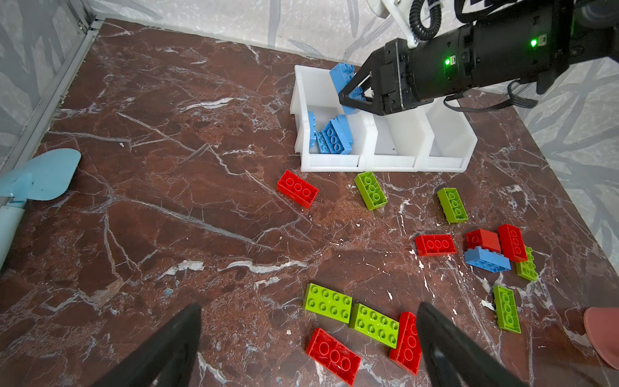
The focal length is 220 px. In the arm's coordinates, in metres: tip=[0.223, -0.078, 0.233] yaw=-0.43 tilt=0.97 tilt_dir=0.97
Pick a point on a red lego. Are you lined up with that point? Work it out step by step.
Red lego: pixel (327, 351)
Spot straight below the gripper: (266, 317)
Gap right in the image ≈ 0.077 m
Gap up in the image ≈ -0.035 m
Image right, in the arm's axes = (cos(yaw), sin(yaw)) = (cos(-0.43), sin(-0.43)) = (0.909, -0.417)
Image up, in the arm's axes = (-sin(yaw), cos(yaw)) = (0.417, 0.909)
Move = gap right · image right + gap up · image up = 0.077 · (0.909, -0.417) + (-0.035) · (0.417, 0.909) = (0.055, -0.064) m
New position = tip + move = (0.223, -0.078) + (0.055, -0.064) = (0.278, -0.142) m
Distance to move = √(0.055² + (-0.064)²) = 0.084 m
Lined up (within 0.02 m)? 0.084 ≥ 0.02, so no
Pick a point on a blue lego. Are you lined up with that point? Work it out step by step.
Blue lego: pixel (482, 258)
Spot straight below the gripper: (266, 317)
Gap right in the image ≈ 0.364 m
Gap up in the image ≈ 0.080 m
Image right, in the arm's axes = (cos(yaw), sin(yaw)) = (cos(-0.43), sin(-0.43)) = (0.909, -0.417)
Image up, in the arm's axes = (-sin(yaw), cos(yaw)) = (0.417, 0.909)
Move = gap right · image right + gap up · image up = 0.364 · (0.909, -0.417) + 0.080 · (0.417, 0.909) = (0.364, -0.079) m
New position = tip + move = (0.223, -0.078) + (0.364, -0.079) = (0.587, -0.157) m
Distance to move = √(0.364² + (-0.079)²) = 0.372 m
Lined up (within 0.02 m)? 0.372 ≥ 0.02, so no
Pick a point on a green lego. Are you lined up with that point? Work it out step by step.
Green lego: pixel (368, 321)
Spot straight below the gripper: (266, 317)
Gap right in the image ≈ 0.139 m
Gap up in the image ≈ -0.006 m
Image right, in the arm's axes = (cos(yaw), sin(yaw)) = (cos(-0.43), sin(-0.43)) = (0.909, -0.417)
Image up, in the arm's axes = (-sin(yaw), cos(yaw)) = (0.417, 0.909)
Move = gap right · image right + gap up · image up = 0.139 · (0.909, -0.417) + (-0.006) · (0.417, 0.909) = (0.124, -0.063) m
New position = tip + move = (0.223, -0.078) + (0.124, -0.063) = (0.347, -0.141) m
Distance to move = √(0.124² + (-0.063)²) = 0.139 m
Lined up (within 0.02 m)? 0.139 ≥ 0.02, so no
